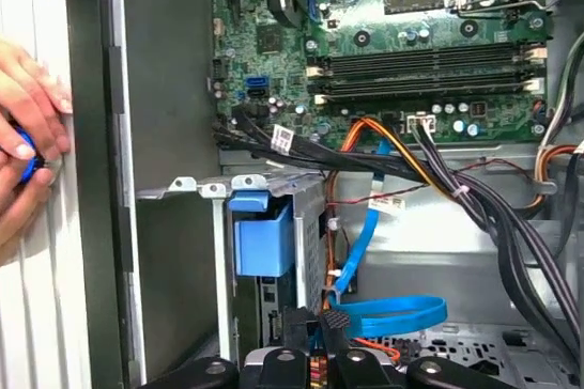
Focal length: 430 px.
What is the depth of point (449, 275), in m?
0.33
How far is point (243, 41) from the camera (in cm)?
34.2
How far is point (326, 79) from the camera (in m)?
0.32
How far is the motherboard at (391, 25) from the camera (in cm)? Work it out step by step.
True size ~ 24.8 cm
Edge pixels: (213, 25), (550, 25)
Apparent size = 550 - 213 = 337 px
Distance = focal length * true size / apparent size = 430 * 24.8 / 337 = 31.6 cm
